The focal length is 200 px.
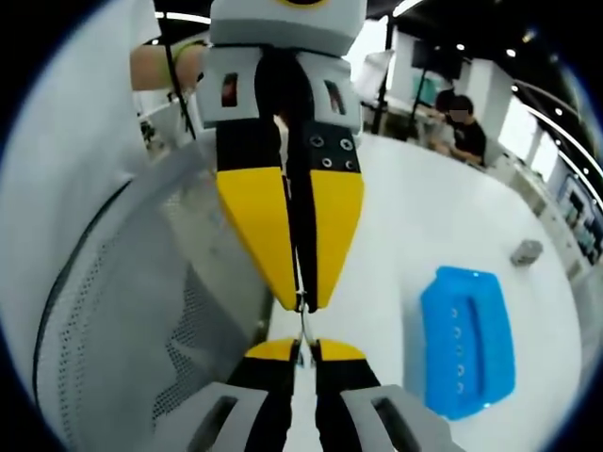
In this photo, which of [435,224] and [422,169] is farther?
[422,169]

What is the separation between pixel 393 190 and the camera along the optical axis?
371mm

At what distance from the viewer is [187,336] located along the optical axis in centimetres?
16.4

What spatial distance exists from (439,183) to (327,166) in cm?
52.0

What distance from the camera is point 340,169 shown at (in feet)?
0.237

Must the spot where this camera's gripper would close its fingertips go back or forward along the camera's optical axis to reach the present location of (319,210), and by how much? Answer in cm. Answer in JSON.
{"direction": "back", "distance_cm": 6.0}

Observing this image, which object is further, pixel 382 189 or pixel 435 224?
pixel 382 189

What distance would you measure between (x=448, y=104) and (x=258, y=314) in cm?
253.2

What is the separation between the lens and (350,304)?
0.211 meters

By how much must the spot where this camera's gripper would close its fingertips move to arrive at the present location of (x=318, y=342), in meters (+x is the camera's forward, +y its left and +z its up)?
(-0.028, -0.004, 0.007)

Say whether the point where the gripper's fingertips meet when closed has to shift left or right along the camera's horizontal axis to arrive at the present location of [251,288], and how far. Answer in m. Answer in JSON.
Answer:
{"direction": "left", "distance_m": 0.065}

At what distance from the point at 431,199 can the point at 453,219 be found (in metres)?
0.069

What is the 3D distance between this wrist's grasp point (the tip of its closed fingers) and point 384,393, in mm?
81

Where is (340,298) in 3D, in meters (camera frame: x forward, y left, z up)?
(0.215, -0.041, -0.066)

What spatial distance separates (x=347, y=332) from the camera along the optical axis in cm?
18.9

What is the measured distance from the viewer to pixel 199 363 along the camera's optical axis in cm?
15.4

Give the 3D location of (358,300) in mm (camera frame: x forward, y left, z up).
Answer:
(214, -61, -69)

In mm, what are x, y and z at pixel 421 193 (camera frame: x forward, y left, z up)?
(379, -259, 104)

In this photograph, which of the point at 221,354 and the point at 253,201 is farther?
the point at 221,354

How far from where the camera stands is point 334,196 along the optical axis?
69 mm

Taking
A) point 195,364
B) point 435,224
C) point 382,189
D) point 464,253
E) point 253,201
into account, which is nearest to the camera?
point 253,201

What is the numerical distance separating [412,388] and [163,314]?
10.58 inches

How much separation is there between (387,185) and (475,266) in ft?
0.788

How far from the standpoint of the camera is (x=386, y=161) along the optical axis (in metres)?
0.468

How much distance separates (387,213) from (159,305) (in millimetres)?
352

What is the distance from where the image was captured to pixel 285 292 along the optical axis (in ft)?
0.206

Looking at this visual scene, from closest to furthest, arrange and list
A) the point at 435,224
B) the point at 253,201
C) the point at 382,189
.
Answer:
the point at 253,201 < the point at 435,224 < the point at 382,189
